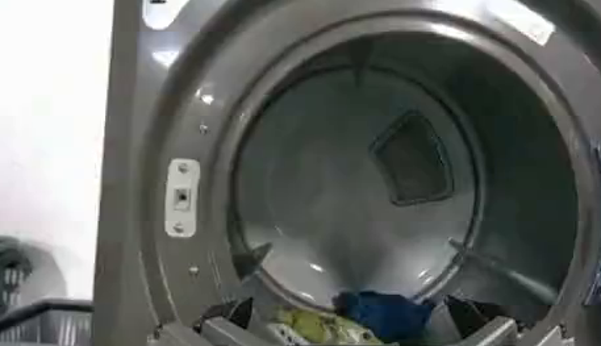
What is the depth value of the spot at (360,78)? -> About 258mm.
In this picture, how far from the camera is the spot at (333,4)? -> About 220mm.
the depth at the spot at (447,13)? -> About 216mm.
Tell me the distance from the viewpoint to the spot at (230,95). -> About 213mm.
Not the pixel distance, the real one: how far is the spot at (329,1) from the spot at (447,13)? -> About 61mm.
Estimate the real-world distance between the spot at (230,95) and the spot at (333,4). -> About 70mm.
The spot at (329,1) is how far from the camera? -> About 221mm.
